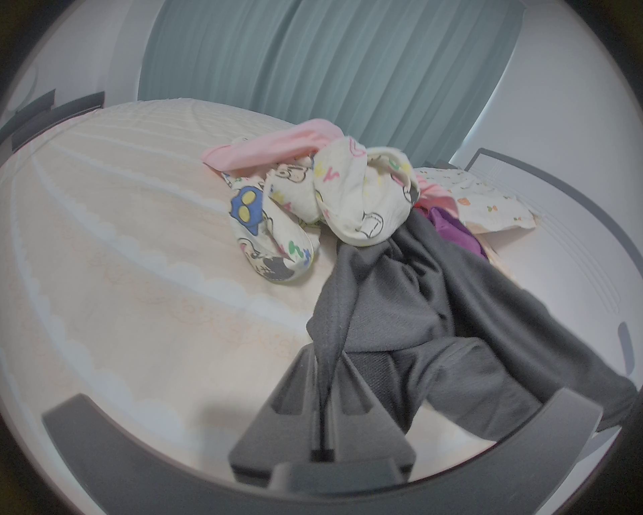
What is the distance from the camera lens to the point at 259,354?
0.264ft

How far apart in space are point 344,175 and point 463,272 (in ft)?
0.450

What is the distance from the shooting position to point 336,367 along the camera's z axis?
7.4 centimetres

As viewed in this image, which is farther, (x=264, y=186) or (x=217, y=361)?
(x=264, y=186)

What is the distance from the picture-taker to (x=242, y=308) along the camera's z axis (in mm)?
94

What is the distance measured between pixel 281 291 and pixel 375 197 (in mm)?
98

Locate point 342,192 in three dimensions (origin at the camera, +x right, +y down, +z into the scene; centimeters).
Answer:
(1.5, -4.4, 11.4)

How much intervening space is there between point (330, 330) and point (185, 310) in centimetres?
8.1

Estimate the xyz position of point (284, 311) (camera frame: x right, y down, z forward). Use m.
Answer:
(-0.022, 0.033, 0.103)

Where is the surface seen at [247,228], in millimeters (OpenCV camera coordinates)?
(-55, -22, 124)

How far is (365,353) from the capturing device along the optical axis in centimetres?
8.9

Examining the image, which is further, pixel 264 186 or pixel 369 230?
pixel 264 186

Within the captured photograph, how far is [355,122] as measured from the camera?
1085mm

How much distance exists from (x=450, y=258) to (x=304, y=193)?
0.466 ft

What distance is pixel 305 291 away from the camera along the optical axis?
0.391 ft

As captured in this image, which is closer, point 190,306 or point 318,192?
point 190,306

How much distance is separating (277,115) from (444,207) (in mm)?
1477

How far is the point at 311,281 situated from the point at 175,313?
0.296 feet

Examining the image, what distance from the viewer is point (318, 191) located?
0.380 feet

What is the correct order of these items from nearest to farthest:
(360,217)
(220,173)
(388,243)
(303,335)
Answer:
(303,335)
(360,217)
(388,243)
(220,173)

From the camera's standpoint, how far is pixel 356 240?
120mm

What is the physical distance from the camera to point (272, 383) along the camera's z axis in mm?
73

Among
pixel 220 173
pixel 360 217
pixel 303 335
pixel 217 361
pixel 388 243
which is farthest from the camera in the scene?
pixel 220 173
